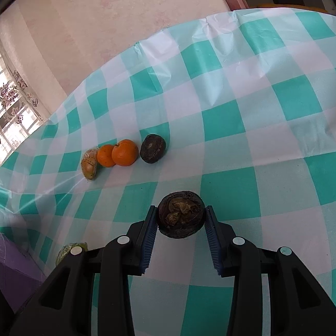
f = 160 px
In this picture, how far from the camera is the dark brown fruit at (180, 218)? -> 10.7 cm
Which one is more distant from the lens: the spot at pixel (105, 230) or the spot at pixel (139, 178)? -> the spot at pixel (139, 178)
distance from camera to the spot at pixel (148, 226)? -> 9.5 cm
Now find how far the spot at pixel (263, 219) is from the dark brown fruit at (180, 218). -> 7.0 cm
